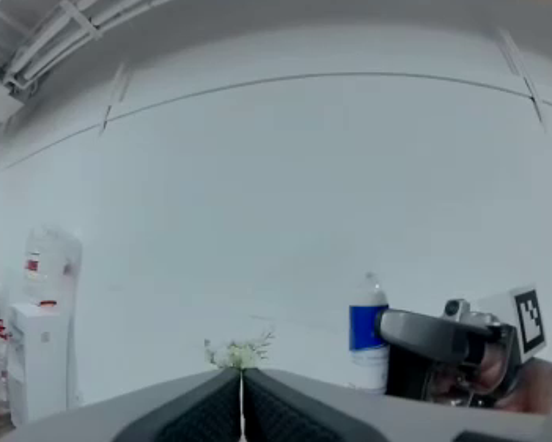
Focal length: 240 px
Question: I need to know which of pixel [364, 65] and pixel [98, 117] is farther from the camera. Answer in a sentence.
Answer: Pixel [98, 117] is further away.

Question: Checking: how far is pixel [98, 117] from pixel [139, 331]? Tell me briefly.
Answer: roughly 1587 mm

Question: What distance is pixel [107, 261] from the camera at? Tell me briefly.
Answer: About 1049 mm from the camera.

